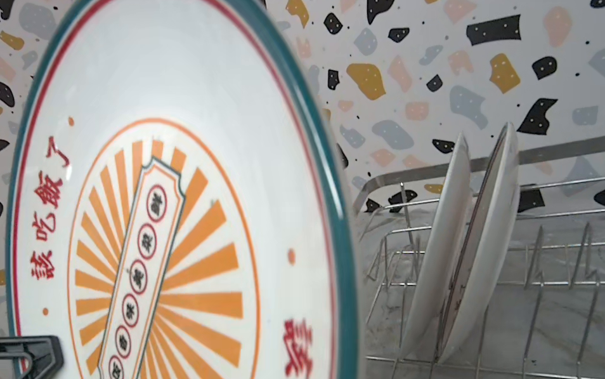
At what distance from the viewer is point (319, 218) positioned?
86mm

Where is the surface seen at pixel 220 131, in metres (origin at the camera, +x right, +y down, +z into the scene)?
(-0.023, -0.015, 0.119)

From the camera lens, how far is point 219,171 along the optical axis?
4.76 inches

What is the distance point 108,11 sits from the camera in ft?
0.471

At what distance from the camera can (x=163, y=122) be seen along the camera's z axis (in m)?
0.141

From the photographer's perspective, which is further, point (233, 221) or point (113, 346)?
point (113, 346)

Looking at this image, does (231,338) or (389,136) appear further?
(389,136)

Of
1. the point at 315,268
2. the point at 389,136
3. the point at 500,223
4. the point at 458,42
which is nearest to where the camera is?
the point at 315,268

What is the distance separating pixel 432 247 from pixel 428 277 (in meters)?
0.019

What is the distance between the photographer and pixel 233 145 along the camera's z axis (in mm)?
114

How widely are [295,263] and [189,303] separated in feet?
0.172

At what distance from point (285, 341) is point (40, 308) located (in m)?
0.156

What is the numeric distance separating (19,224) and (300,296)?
0.560 feet

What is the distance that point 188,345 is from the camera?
5.03 inches

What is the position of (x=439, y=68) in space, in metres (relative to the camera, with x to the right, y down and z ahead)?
(0.161, -0.136, 0.612)

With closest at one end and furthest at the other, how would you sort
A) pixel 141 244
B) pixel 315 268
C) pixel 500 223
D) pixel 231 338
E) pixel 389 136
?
1. pixel 315 268
2. pixel 231 338
3. pixel 141 244
4. pixel 500 223
5. pixel 389 136

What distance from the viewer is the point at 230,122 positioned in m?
0.114

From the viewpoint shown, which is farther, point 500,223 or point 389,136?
point 389,136

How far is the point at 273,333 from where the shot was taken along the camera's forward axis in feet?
0.329

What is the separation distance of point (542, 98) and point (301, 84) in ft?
1.795

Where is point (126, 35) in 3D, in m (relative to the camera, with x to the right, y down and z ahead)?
(-0.059, -0.048, 0.142)

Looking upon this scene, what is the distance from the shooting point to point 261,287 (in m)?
0.106

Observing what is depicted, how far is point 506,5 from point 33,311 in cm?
55.0
